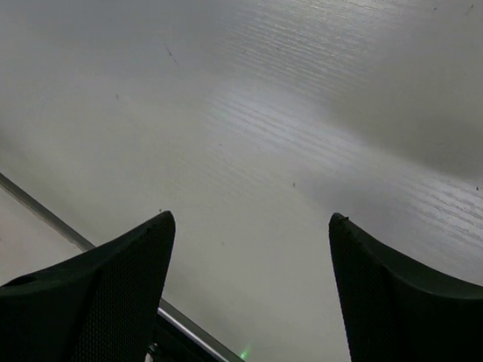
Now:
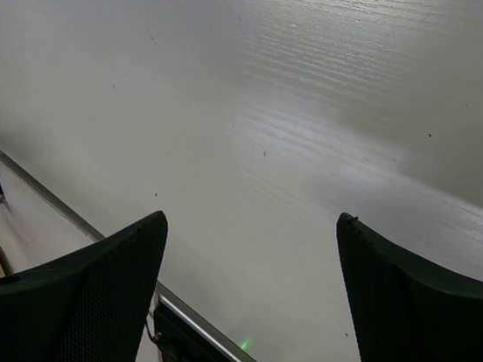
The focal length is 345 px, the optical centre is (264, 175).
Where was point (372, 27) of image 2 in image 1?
[430, 80]
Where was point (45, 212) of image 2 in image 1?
[20, 214]
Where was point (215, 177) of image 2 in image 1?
[234, 201]
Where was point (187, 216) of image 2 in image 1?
[196, 235]
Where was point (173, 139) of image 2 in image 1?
[187, 158]
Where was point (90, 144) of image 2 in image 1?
[82, 151]
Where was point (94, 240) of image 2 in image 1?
[80, 247]
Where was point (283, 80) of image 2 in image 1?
[324, 117]
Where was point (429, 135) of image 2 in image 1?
[476, 189]
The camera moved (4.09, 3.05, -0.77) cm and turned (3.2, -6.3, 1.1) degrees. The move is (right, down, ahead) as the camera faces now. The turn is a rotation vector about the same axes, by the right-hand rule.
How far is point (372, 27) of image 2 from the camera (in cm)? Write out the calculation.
Match in image 1: (430, 80)
Lens distortion: small
Corrected for the turn = (430, 80) rotated by (-3.2, 6.3, -1.1) degrees = (475, 92)
Shift in x = 475 - 372 = 103 px
Pixels from centre = 475 - 264 = 211 px
Depth = (focal length * move right - pixels from centre * move ahead) / shift = (345 * 4.09 - 211 * (-0.77)) / 103 = (1411.05 - (-162.47)) / 103 = 1573.52 / 103 = 15.3 cm
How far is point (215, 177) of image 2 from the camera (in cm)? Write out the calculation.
Match in image 1: (234, 201)
Lens distortion: small
Corrected for the turn = (234, 201) rotated by (-3.2, 6.3, -1.1) degrees = (273, 221)
Shift in x = 273 - 215 = 58 px
Pixels from centre = 273 - 264 = 9 px
Depth = (focal length * move right - pixels from centre * move ahead) / shift = (345 * 4.09 - 9 * (-0.77)) / 58 = (1411.05 - (-6.93)) / 58 = 1417.98 / 58 = 24.4 cm
